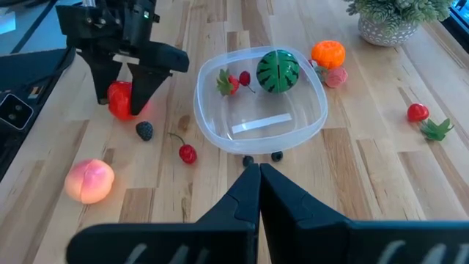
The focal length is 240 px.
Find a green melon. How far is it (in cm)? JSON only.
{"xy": [279, 70], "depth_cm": 33.3}
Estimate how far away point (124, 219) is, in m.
0.284
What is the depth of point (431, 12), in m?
0.344
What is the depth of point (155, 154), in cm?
33.4
